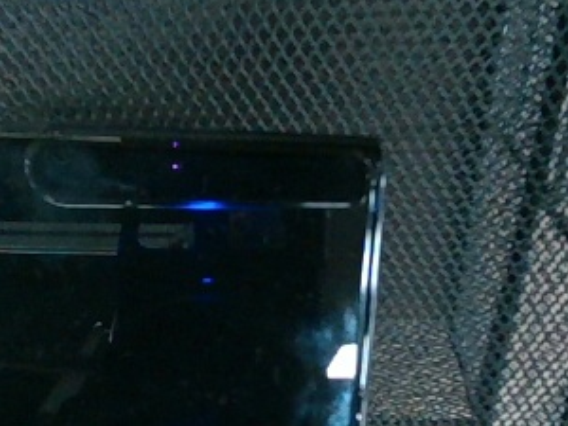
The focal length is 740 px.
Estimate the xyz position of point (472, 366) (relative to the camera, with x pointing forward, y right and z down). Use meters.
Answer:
(0.300, 0.076, 0.063)

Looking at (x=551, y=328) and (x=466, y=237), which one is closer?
(x=551, y=328)

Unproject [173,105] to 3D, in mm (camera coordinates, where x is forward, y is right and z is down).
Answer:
(285, -43, -41)

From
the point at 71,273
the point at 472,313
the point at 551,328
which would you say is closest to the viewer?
the point at 71,273

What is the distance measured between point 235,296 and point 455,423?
190 millimetres

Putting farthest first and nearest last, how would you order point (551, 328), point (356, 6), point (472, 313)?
1. point (472, 313)
2. point (356, 6)
3. point (551, 328)

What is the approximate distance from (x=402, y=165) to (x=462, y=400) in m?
0.100

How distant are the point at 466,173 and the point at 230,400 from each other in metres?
0.194

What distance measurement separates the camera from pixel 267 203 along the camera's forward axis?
135 mm

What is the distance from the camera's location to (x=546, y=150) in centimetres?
23.4

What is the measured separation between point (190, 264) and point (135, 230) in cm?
1.2

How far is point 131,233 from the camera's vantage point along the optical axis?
0.440 feet

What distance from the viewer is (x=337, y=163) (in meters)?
0.135

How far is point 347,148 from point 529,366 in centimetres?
13.7

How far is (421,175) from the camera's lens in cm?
30.4

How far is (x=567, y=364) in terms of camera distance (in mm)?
210

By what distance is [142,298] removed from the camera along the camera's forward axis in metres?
0.133

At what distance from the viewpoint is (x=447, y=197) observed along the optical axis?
309 mm

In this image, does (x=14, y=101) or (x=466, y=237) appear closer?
(x=14, y=101)

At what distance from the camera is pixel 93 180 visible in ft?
0.433

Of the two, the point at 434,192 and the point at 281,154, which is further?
the point at 434,192

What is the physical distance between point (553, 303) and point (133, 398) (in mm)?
140

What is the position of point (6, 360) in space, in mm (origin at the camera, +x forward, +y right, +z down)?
(130, -51, 27)
